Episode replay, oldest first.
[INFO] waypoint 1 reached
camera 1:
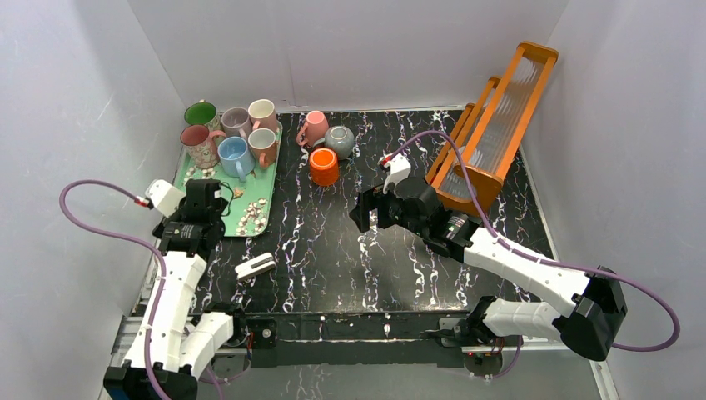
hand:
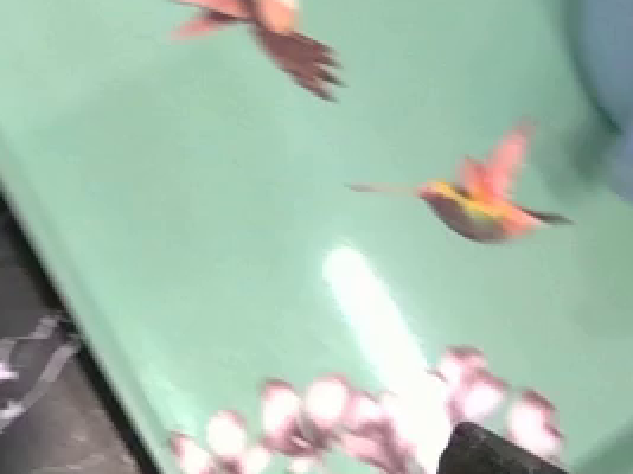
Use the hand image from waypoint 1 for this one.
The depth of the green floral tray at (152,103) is 33.6 centimetres.
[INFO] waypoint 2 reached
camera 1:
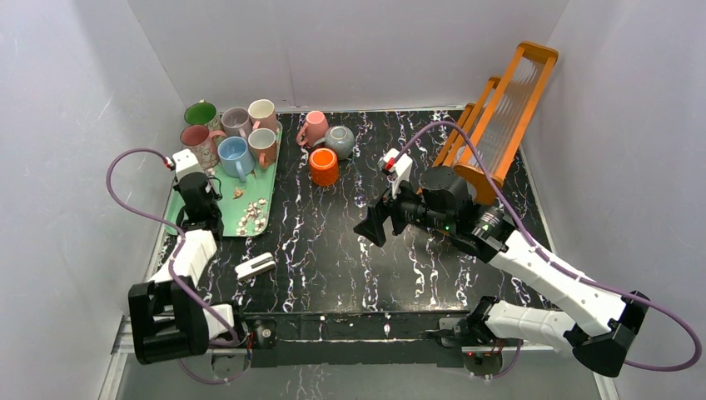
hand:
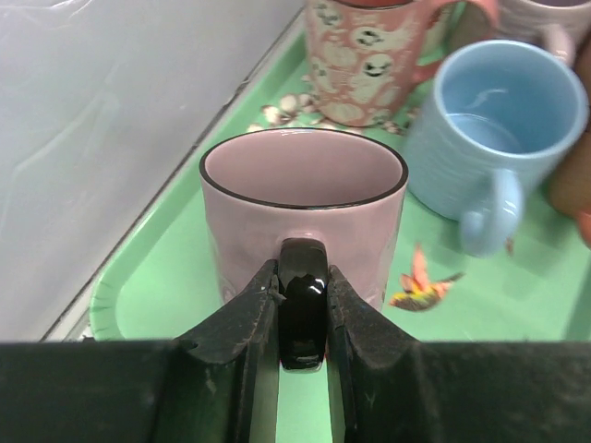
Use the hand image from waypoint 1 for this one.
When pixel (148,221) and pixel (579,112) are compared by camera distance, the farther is pixel (579,112).
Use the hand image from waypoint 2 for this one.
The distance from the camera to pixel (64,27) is 22.7 centimetres.
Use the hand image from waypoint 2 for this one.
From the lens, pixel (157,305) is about 28.9 centimetres away.
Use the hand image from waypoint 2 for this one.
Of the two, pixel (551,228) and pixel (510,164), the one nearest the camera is pixel (510,164).
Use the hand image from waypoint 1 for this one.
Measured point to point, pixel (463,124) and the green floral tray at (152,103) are 11.2 centimetres apart.
